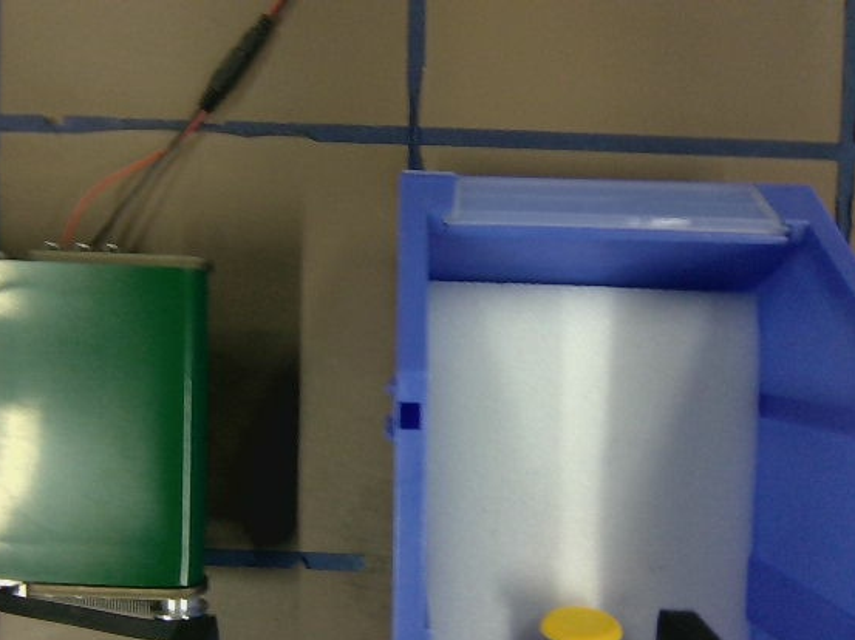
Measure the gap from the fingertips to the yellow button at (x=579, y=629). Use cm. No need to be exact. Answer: Roughly 23 centimeters.
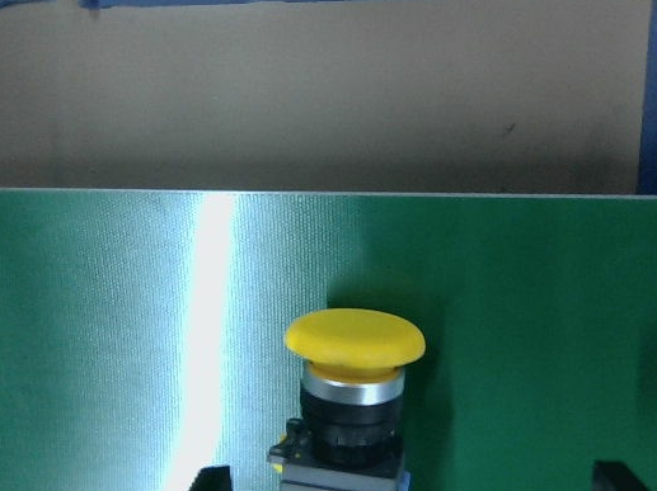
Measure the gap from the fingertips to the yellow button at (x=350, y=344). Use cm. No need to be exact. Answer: Roughly 4 centimeters.
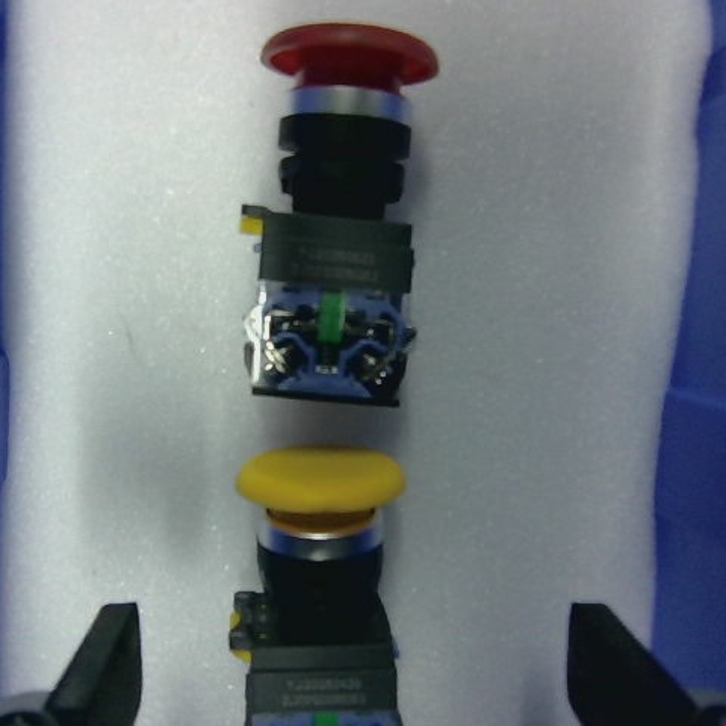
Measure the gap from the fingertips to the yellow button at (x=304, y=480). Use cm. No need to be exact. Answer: Roughly 3 centimeters.
